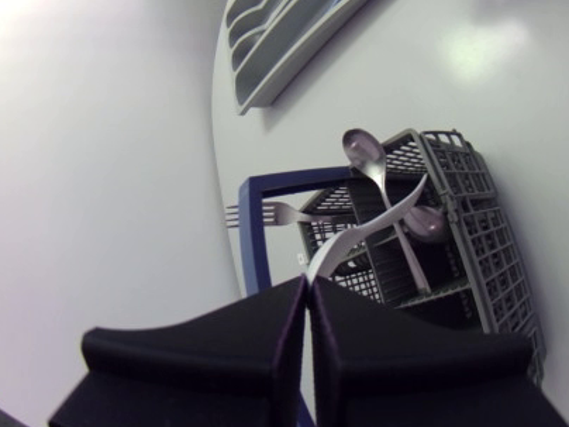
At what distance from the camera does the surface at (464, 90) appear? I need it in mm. 262 mm
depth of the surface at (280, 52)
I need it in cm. 51.3 cm
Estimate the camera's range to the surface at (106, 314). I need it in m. 0.564 m
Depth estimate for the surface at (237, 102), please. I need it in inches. 21.6 in
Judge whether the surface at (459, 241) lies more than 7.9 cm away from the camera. Yes
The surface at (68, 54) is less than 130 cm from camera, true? Yes
